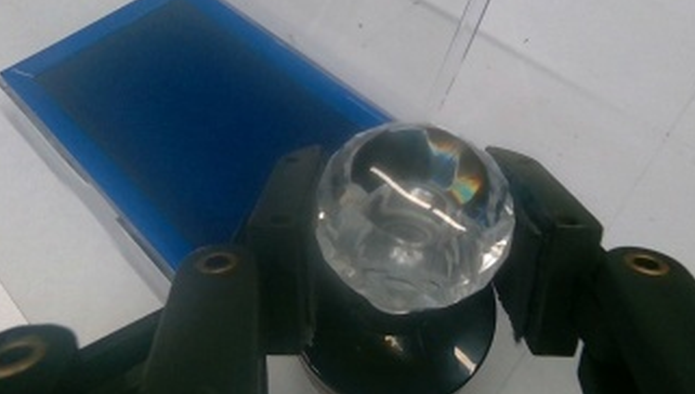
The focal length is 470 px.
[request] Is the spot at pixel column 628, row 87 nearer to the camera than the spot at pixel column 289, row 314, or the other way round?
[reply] The spot at pixel column 289, row 314.
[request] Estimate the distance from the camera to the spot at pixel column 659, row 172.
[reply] 0.165 m.
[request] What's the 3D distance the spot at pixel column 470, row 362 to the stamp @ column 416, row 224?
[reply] 0.037 m.
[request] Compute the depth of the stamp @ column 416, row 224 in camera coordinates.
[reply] 0.075 m.
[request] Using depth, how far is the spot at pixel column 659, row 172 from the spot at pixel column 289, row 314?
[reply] 0.152 m.
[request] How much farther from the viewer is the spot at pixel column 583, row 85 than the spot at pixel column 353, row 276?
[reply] 0.110 m.
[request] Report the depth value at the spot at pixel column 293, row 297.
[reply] 0.079 m.
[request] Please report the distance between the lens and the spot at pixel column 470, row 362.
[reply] 0.094 m.
